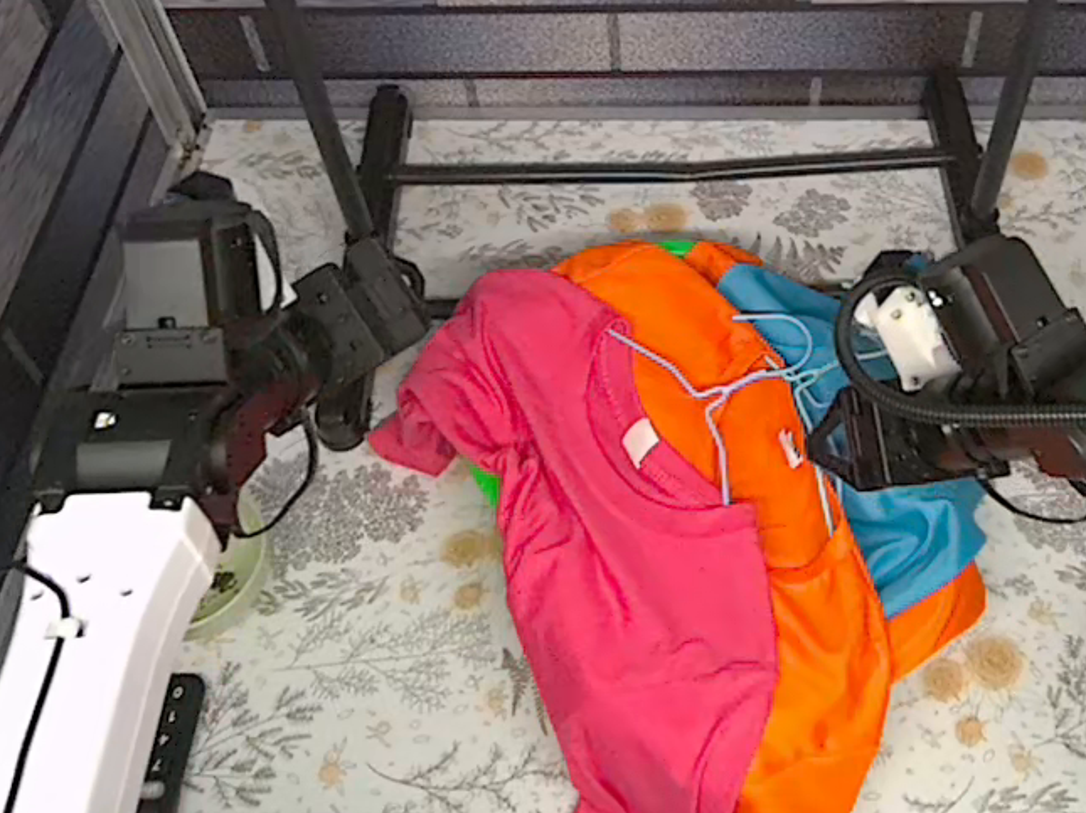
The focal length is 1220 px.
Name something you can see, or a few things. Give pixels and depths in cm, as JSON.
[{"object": "black clothes rack", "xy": [962, 170], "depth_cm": 115.1}]
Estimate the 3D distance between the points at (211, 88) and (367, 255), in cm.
65.3
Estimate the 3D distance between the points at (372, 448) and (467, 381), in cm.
13.2
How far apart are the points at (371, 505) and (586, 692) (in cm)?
28.1
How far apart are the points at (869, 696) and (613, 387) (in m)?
0.283
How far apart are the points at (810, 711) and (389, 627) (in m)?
0.333
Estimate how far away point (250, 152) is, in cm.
121.3
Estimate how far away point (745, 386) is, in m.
0.902
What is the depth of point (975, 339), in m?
0.677
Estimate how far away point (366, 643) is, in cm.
89.7
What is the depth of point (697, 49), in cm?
122.6
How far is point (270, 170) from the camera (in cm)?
118.9
